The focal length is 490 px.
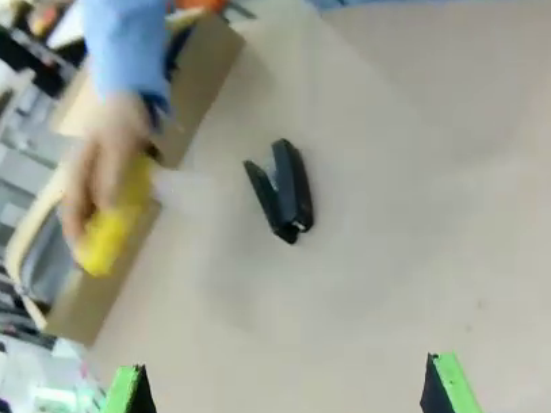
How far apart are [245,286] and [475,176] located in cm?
26.4

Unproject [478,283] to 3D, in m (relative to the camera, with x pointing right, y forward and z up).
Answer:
(0.158, 0.358, -0.058)

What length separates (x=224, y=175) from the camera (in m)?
0.639

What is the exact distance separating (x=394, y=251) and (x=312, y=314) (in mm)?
98

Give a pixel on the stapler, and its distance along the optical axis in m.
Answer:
(282,188), 0.511 m

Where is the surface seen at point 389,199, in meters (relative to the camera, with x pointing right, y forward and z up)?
(0.106, 0.450, 0.007)

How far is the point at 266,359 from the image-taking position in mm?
461

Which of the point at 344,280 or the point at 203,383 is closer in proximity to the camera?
the point at 344,280

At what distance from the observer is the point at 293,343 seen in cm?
44.9

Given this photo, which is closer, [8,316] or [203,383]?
[203,383]

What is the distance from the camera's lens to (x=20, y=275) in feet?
2.554

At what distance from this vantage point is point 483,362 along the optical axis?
328 mm

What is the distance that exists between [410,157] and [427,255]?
4.03 inches

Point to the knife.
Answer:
[115, 224]

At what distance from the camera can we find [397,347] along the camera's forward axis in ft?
1.247

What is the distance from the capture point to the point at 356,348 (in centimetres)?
40.4

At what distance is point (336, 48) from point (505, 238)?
0.347 meters

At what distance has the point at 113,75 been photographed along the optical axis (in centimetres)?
46.7

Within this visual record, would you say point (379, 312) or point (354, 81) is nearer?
point (379, 312)
